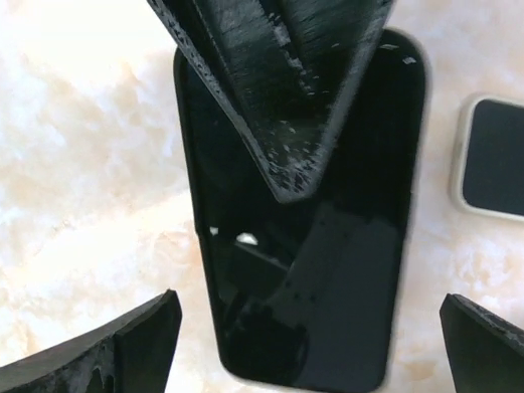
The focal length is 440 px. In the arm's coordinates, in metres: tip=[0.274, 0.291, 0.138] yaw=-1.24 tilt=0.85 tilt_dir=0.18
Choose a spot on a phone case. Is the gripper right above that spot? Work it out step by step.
Phone case: pixel (349, 281)
Where the gripper would land: (305, 297)
Gap right in the image: about 0.015 m
Gap up in the image: about 0.007 m
Image right, in the arm's axes = (cos(yaw), sin(yaw)) = (cos(-1.24), sin(-1.24)) = (0.325, -0.946)
Image up, in the arm's axes = (-sin(yaw), cos(yaw)) = (0.946, 0.325)
Move = gap right * image right + gap up * image up = 0.015 * (0.325, -0.946) + 0.007 * (0.946, 0.325) = (0.011, -0.012) m
Target = tip + move = (0.274, 0.291) + (0.011, -0.012) = (0.285, 0.279) m
Distance to move = sqrt(0.011^2 + (-0.012)^2) = 0.016 m
Lined up (within 0.02 m)? 0.016 < 0.02, so yes
